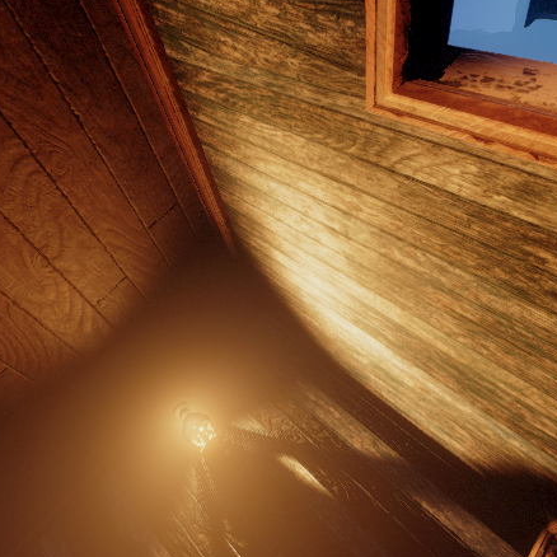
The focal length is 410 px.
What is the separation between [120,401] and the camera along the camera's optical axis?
385 centimetres

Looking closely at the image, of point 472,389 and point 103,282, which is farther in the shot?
point 103,282

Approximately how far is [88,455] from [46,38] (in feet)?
11.7

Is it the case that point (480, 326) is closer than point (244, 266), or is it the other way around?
point (480, 326)

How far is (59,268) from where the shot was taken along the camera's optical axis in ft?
8.72

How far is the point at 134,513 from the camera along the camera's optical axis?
12.0 ft

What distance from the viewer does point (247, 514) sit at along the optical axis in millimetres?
3525

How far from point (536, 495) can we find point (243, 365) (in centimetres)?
253

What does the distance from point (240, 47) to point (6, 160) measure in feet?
4.60

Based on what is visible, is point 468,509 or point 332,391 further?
point 332,391

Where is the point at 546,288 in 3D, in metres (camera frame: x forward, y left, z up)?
(1.59, -1.00, -0.03)

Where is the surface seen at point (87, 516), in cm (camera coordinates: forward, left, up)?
(370, 171, -209)

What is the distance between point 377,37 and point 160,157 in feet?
6.47

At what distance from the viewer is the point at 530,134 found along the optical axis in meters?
1.11

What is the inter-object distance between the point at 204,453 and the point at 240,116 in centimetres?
283

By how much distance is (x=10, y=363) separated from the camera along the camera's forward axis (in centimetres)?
276

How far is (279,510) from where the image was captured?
3505 millimetres

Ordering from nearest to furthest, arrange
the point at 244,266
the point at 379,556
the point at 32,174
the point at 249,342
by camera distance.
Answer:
the point at 32,174 → the point at 379,556 → the point at 244,266 → the point at 249,342

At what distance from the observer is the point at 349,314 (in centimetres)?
303

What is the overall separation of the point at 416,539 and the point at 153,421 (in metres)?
2.46

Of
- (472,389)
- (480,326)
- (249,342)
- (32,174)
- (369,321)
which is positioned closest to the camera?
(480,326)

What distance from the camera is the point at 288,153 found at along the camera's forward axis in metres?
2.11

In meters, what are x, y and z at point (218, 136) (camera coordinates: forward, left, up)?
(2.50, 0.39, 0.91)
